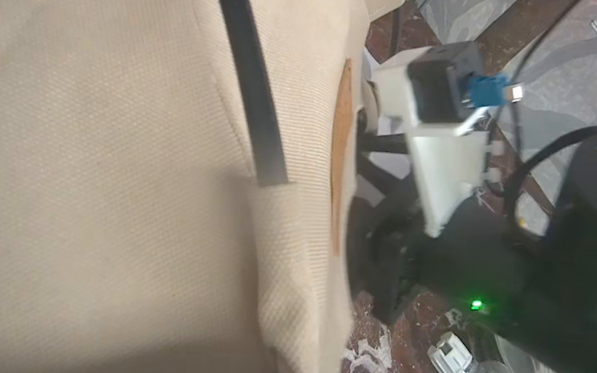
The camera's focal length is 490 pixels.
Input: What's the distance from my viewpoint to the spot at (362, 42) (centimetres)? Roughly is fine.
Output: Approximately 14cm.
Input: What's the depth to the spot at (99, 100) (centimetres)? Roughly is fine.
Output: Depth: 9cm.
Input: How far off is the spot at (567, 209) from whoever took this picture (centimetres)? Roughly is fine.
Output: Looks like 20cm.
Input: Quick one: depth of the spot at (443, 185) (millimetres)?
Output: Its depth is about 253mm.
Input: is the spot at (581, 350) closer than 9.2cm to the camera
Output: No
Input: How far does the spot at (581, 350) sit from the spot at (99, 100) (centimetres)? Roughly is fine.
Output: The distance is about 23cm.
